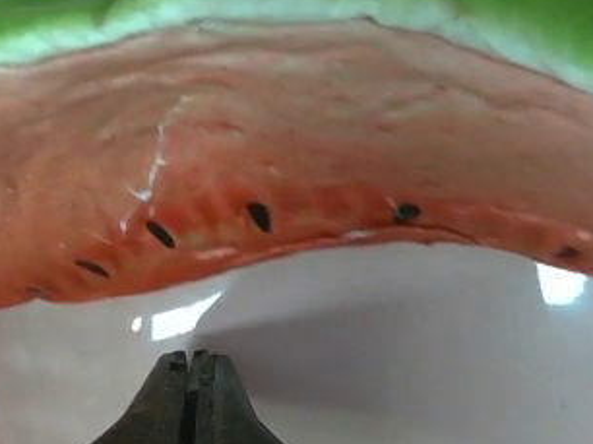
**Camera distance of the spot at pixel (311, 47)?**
8.6 centimeters

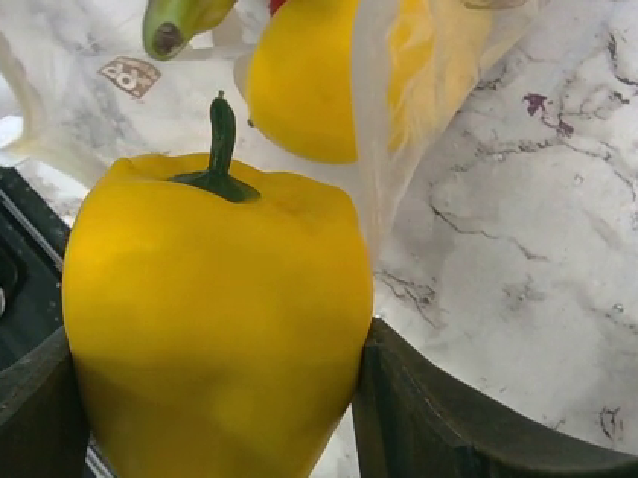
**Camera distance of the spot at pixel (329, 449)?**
29.9 centimeters

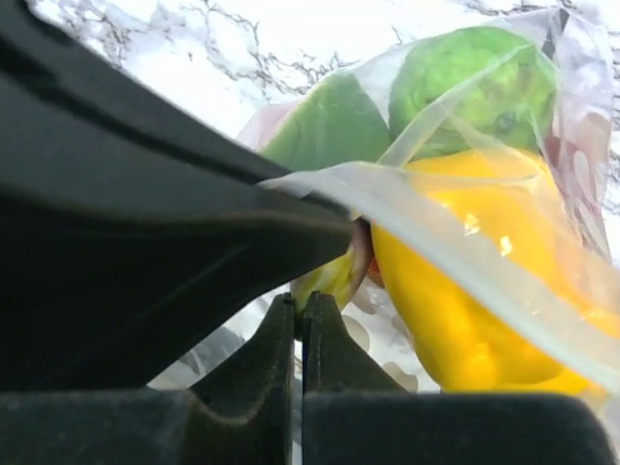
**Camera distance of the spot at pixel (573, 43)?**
31.4 centimeters

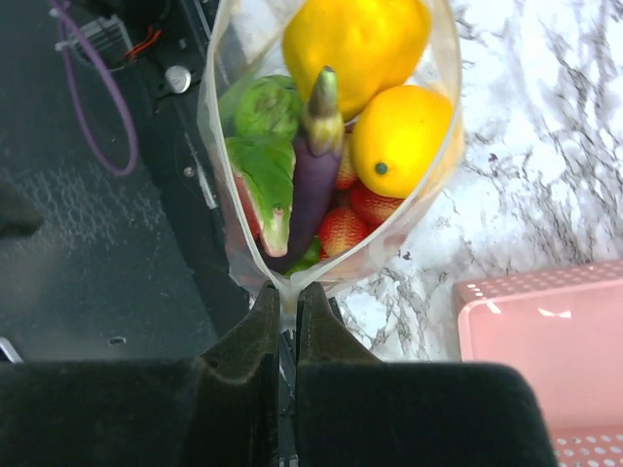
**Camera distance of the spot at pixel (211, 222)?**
44.7 centimeters

